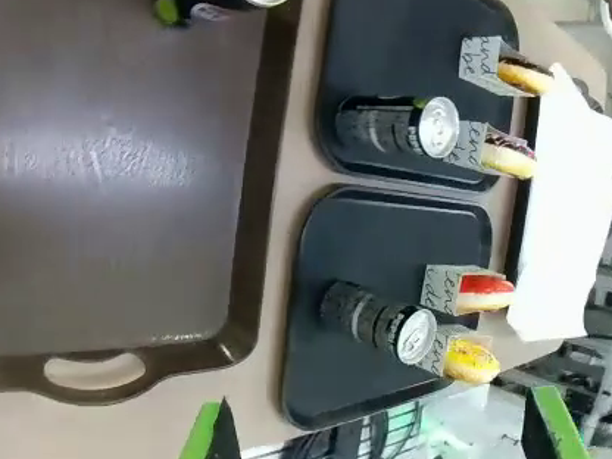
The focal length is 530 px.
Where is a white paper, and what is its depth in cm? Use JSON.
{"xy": [574, 189], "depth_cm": 82.5}
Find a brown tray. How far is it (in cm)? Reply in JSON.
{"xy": [97, 156], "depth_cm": 35.4}
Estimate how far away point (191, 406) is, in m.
0.45
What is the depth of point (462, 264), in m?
0.71
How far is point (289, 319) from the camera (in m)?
0.51
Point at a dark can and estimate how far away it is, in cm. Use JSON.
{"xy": [400, 330], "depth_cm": 45.6}
